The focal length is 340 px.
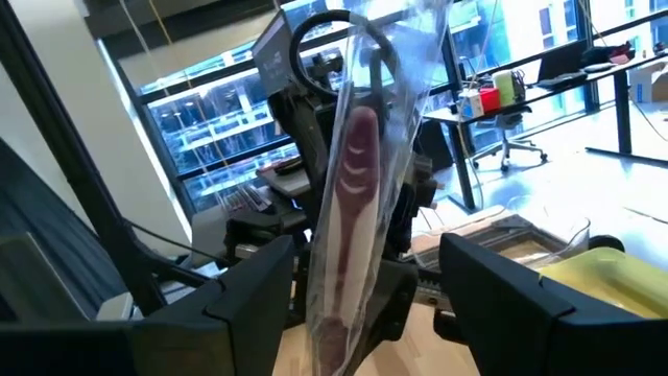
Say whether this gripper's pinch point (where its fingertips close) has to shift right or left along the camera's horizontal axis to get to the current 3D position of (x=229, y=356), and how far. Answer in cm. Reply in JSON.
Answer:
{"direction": "left", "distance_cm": 3.0}

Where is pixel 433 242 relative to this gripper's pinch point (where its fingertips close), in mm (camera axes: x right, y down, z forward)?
(197, 103, 643)

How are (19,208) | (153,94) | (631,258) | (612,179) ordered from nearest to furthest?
(631,258) < (19,208) < (612,179) < (153,94)

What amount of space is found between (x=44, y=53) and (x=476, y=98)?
11.718 ft

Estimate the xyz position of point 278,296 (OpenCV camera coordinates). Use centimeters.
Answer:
(-1.6, 2.7, 8.6)

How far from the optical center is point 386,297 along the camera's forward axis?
20.1cm

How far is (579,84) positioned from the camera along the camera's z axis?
228.3 cm

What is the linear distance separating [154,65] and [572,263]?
3.70 metres

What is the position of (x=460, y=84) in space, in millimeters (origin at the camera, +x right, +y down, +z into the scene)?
(1312, -1138, 3679)

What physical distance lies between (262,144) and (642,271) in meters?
3.37

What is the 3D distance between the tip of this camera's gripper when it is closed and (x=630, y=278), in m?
0.54

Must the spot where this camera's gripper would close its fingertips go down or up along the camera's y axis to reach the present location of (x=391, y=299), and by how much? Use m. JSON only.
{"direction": "down", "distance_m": 0.049}

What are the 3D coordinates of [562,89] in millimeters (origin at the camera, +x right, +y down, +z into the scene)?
(1509, -675, 2282)

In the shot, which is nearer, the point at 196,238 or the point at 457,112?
the point at 196,238

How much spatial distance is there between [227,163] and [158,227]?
3.013 ft

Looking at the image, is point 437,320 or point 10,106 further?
point 10,106

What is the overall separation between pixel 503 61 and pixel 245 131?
296.3cm

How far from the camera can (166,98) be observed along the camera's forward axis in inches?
130.70

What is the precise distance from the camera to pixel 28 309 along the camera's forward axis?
1157mm

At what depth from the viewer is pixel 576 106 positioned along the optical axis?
3.87 m

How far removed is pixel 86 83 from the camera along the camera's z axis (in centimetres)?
300.8

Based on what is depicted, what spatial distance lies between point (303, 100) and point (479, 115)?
80.15 inches

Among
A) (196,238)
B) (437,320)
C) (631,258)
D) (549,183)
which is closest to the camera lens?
(437,320)

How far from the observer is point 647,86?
3599 millimetres

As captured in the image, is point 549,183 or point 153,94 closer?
point 549,183

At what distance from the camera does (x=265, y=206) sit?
1181mm

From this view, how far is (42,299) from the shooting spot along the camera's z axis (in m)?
1.16
